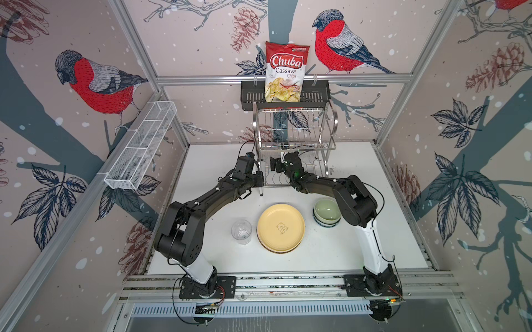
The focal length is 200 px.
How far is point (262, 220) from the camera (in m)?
0.88
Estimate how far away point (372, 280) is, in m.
0.65
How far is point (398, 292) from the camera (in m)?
0.73
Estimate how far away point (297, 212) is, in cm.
87.7
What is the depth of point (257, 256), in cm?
82.6
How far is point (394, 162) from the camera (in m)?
1.13
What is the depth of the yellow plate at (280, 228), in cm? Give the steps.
Actual span ≈ 20.8 cm
Opposite edges: (256, 228), (305, 228)
Span in the image = 305 - 256 = 49 px
Depth = focal length × actual span / span in the image = 200 × 20.8 / 49 = 84.9 cm
